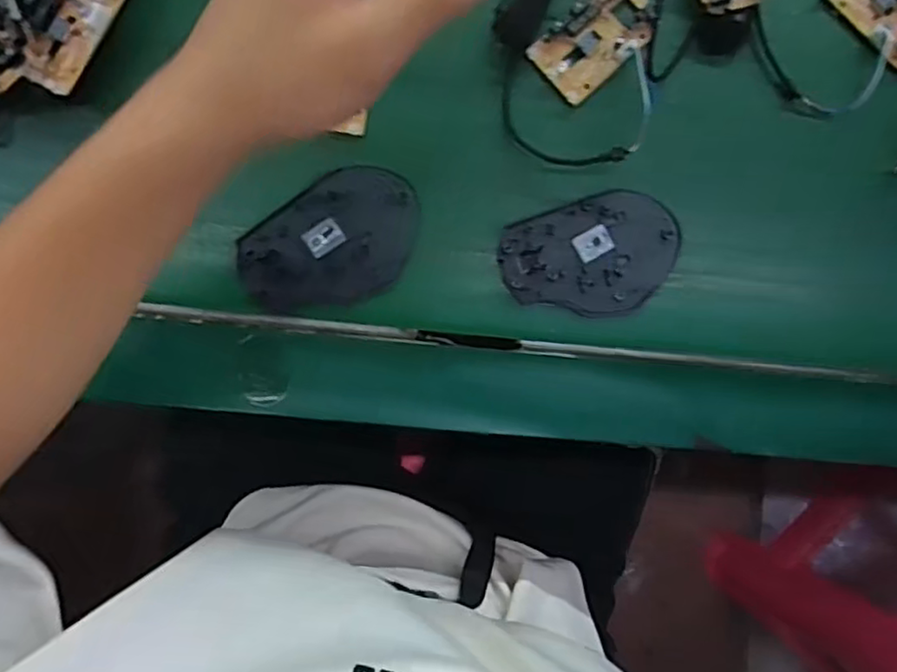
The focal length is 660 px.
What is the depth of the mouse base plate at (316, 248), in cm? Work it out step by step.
Endpoints: (254, 304), (412, 187)
True size ≈ 11.7 cm
Size in the image = sqrt((412 - 254)^2 + (304 - 187)^2) = 197 px
Distance from the camera = focal length * true size / size in the image = 660 * 11.7 / 197 = 39.2 cm
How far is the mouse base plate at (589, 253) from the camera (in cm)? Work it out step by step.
Endpoints: (496, 252), (679, 252)
True size ≈ 11.3 cm
Size in the image = 679 - 496 = 183 px
Distance from the camera = focal length * true size / size in the image = 660 * 11.3 / 183 = 40.8 cm
